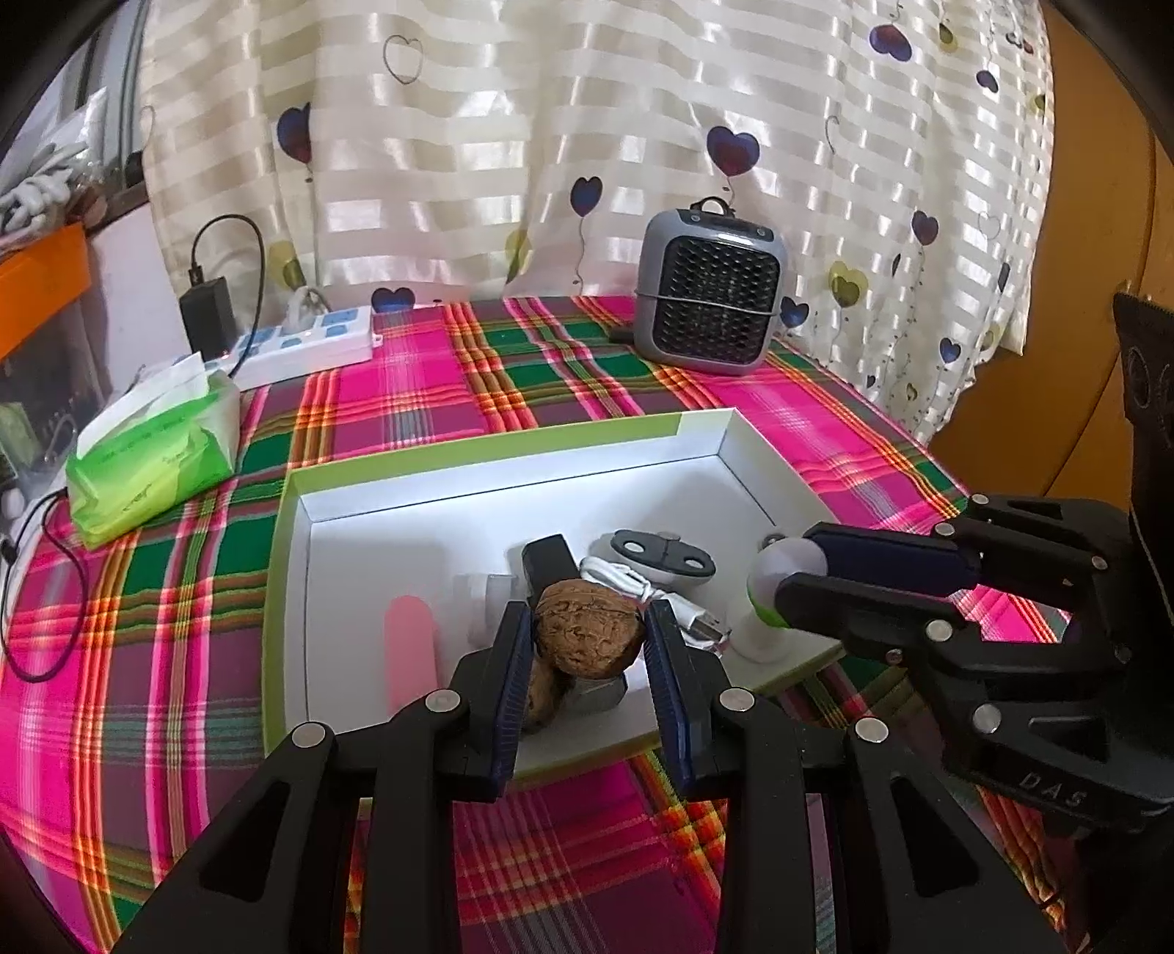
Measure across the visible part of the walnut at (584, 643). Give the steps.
Actual size: about 2.5 cm
Opposite edges: (576, 676), (599, 584)
Size in pixels = sqrt((599 - 576)^2 + (676 - 584)^2) = 95 px
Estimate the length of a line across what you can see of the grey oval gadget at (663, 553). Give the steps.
Actual size: about 4.7 cm
Opposite edges: (609, 542), (713, 564)
Size in pixels = sqrt((713 - 609)^2 + (564 - 542)^2) = 106 px
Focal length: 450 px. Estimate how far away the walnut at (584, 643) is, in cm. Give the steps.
Depth = focal length * actual size / size in pixels = 450 * 2.5 / 95 = 11.8 cm
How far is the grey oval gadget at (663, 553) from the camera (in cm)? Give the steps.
Depth = focal length * actual size / size in pixels = 450 * 4.7 / 106 = 20.0 cm
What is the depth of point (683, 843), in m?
0.118
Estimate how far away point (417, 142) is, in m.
0.289
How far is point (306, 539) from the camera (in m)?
0.185
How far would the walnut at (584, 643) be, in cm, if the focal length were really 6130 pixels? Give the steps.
Depth = focal length * actual size / size in pixels = 6130 * 2.5 / 95 = 161.3 cm
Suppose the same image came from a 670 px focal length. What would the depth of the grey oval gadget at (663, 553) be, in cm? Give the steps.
Depth = focal length * actual size / size in pixels = 670 * 4.7 / 106 = 29.7 cm
